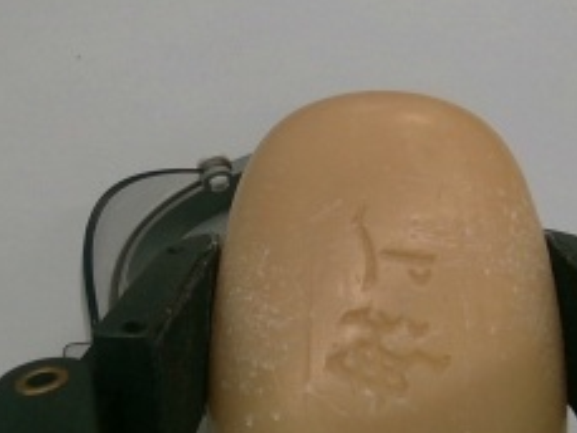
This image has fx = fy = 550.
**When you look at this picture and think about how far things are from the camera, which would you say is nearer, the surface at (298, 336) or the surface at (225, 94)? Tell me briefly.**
The surface at (298, 336), by the look of it.

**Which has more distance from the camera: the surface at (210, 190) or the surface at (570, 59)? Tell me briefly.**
I think the surface at (570, 59).

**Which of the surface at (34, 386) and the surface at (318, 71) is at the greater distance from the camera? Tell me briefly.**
the surface at (318, 71)

